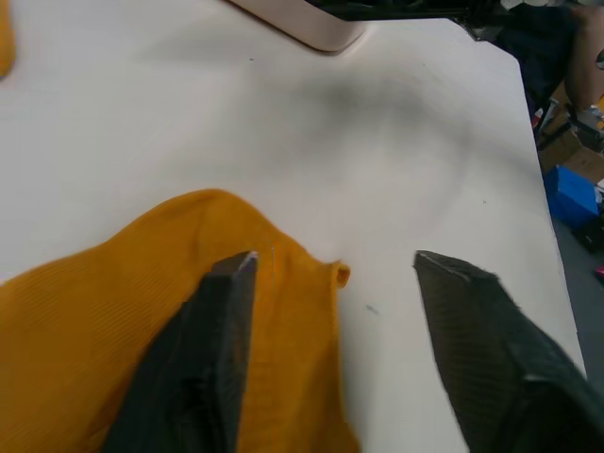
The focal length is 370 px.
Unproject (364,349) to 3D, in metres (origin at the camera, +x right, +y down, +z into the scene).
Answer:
(0.021, 0.041, 0.123)

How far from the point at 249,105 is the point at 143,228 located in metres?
0.102

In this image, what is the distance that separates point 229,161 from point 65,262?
0.076 meters

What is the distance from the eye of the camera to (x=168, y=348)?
0.199ft

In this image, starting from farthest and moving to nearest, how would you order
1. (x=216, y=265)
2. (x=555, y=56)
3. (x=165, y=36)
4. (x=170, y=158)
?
(x=555, y=56) → (x=165, y=36) → (x=170, y=158) → (x=216, y=265)

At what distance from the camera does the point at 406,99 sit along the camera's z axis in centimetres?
27.5

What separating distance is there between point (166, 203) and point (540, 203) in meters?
0.242

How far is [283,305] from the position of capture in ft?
0.397

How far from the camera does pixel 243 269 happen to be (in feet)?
0.262

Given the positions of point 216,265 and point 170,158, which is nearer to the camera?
point 216,265

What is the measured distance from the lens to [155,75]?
0.594 ft

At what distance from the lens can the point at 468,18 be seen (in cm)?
17.3

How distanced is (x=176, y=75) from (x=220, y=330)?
0.164 meters

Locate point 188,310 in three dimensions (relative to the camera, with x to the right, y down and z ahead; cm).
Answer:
(-2.0, 1.5, 6.6)

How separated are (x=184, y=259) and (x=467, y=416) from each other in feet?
0.284

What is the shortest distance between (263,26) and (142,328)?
236 millimetres

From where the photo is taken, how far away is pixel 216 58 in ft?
0.698

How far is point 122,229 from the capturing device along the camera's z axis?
11.9 cm

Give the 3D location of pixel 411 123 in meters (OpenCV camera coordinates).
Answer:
(0.075, -0.069, 0.253)

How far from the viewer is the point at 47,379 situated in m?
0.087

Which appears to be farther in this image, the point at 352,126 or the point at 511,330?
the point at 352,126

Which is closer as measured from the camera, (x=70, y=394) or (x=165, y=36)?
(x=70, y=394)

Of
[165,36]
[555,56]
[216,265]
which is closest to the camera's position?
[216,265]
